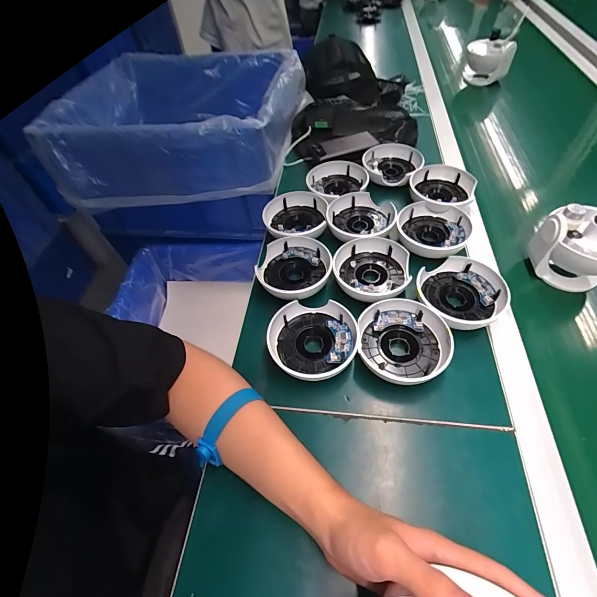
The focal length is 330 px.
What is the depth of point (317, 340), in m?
0.420
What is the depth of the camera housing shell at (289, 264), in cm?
51.7
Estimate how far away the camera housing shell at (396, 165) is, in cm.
67.9
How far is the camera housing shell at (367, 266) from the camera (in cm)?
50.8
